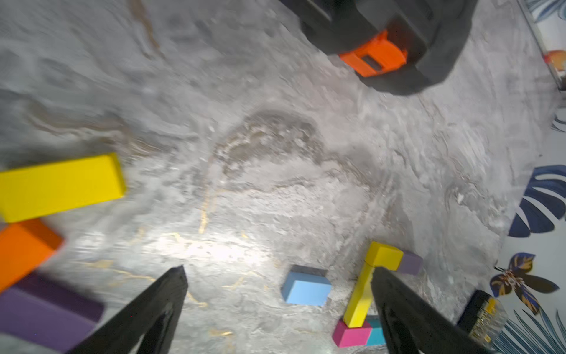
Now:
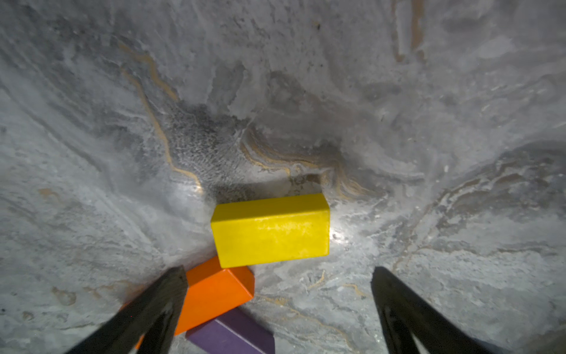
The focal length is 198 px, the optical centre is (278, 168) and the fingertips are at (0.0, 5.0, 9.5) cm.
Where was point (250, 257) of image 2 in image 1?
[39, 208]
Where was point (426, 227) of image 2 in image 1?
[216, 173]
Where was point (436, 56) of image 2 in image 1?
[173, 56]
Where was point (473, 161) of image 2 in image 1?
[228, 123]
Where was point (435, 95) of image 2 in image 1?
[183, 80]
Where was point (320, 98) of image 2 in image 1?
[92, 79]
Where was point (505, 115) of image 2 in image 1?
[235, 93]
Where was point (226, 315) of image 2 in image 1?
[30, 285]
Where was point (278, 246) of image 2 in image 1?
[67, 194]
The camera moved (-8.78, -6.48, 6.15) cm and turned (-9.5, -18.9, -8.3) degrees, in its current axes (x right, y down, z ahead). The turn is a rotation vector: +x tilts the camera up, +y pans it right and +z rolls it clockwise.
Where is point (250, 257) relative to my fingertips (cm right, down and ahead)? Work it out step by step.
Match in image 1: (39, 208)
Lens distortion: small
With the camera's turn undone = (39, 208) rotated by (9.5, 18.9, 8.3) degrees = (157, 147)
Parallax in y = 147 − 257 = -110 px
Pixels from centre = 147 − 168 = -21 px
Depth = (focal length × move down − pixels from centre × move ahead) ÷ parallax = (198 × (-6.48) − (-21) × 6.15) ÷ (-110) = (-1283.04 − (-129.15)) ÷ (-110) = -1153.89 ÷ (-110) = 10.5 cm
Right of the camera ≈ -1.5 cm
Down from the camera ≈ 4.5 cm
From the fingertips = (right, down, depth) − fingertips = (-1.5, 4.5, 10.5) − (0.0, 5.0, 9.5) = (-1.5, -0.5, 1.0) cm
Would closing now pinch that exact spot? maybe
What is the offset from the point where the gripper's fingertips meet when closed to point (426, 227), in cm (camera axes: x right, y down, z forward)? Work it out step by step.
Match in image 1: (216, 173)
Lens distortion: small
With the camera's turn undone = (216, 173) rotated by (9.5, 18.9, 8.3) degrees = (285, 136)
Parallax in x = 285 − 426 = -141 px
Pixels from centre = 285 − 278 = 7 px
Depth = (focal length × move right − pixels from centre × move ahead) ÷ parallax = (198 × (-8.78) − 7 × 6.15) ÷ (-141) = (-1738.44 − 43.05) ÷ (-141) = -1781.49 ÷ (-141) = 12.6 cm
Right of the camera ≈ 9.4 cm
Down from the camera ≈ 3.5 cm
From the fingertips = (right, down, depth) − fingertips = (9.4, 3.5, 12.6) − (0.0, 5.0, 9.5) = (9.4, -1.5, 3.1) cm
Would closing now pinch that exact spot? no
